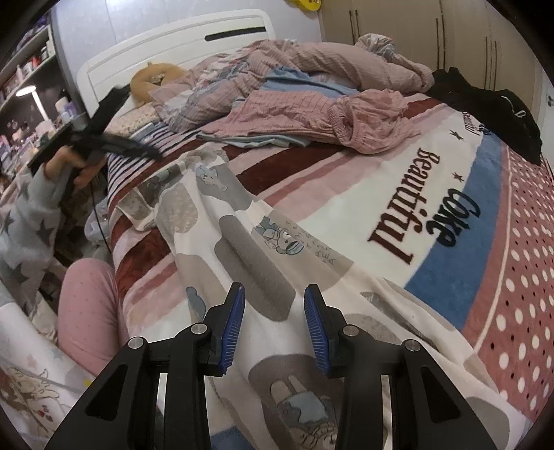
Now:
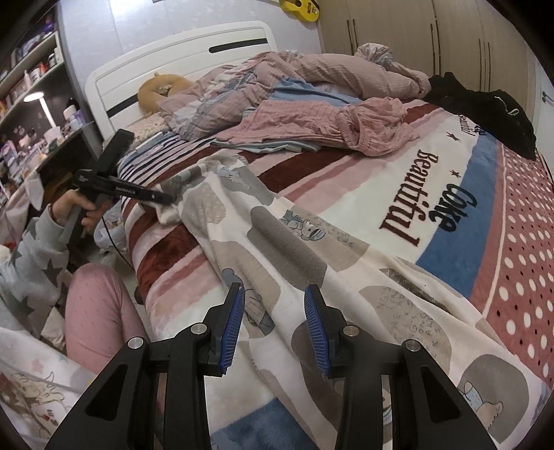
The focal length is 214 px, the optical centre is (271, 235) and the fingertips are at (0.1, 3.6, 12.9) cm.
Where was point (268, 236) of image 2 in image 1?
[236, 251]
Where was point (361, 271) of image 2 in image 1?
[340, 295]
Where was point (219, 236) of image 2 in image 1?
[185, 248]
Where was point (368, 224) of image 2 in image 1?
[355, 234]
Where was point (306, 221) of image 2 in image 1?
[284, 230]
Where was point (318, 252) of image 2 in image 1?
[292, 269]
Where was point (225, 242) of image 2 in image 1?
[191, 255]
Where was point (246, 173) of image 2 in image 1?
[225, 171]
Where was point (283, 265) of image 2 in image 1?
[249, 286]
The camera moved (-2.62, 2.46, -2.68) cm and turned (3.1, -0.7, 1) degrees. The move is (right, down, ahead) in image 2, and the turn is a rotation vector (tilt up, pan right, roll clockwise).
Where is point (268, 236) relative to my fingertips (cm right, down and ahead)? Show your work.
In image 1: (236, 251)
Lens distortion: small
Corrected for the turn = (236, 251) rotated by (-3.1, 0.7, -1) degrees = (239, 263)
Disparity in x = 239 - 268 = -29 px
Pixels from centre = 239 - 271 = -32 px
Depth = (focal length × move right - pixels from centre × move ahead) / disparity = (214 × (-2.62) - (-32) × (-2.68)) / (-29) = (-560.68 - 85.76) / (-29) = -646.44 / (-29) = 22.3 cm
Right of the camera = (x - centre x) × depth / focal length = (268 - 271) × 22.3 / 214 = -0.3 cm
Down from the camera = (y - centre y) × depth / focal length = (236 - 235) × 22.3 / 214 = 0.1 cm
Offset = (right, down, depth) - fingertips = (-0.3, 0.1, 22.3) - (0.1, 3.6, 12.9) = (-0.4, -3.5, 9.4) cm
Is that point where the fingertips would close? no
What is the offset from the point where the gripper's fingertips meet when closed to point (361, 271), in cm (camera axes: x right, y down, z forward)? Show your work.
In image 1: (340, 295)
Lens distortion: small
Corrected for the turn = (340, 295) rotated by (-3.1, 0.7, -1) degrees = (345, 307)
Disparity in y = 307 - 271 = 36 px
Pixels from centre = 307 - 235 = 72 px
Depth = (focal length × move down - pixels from centre × move ahead) / disparity = (214 × 2.46 - 72 × (-2.68)) / 36 = (526.44 - (-192.96)) / 36 = 719.4 / 36 = 20.0 cm
Right of the camera ≈ 9.1 cm
Down from the camera ≈ 3.7 cm
Offset = (right, down, depth) - fingertips = (9.1, 3.7, 20.0) - (0.1, 3.6, 12.9) = (9.0, 0.1, 7.1) cm
Is that point where the fingertips would close? no
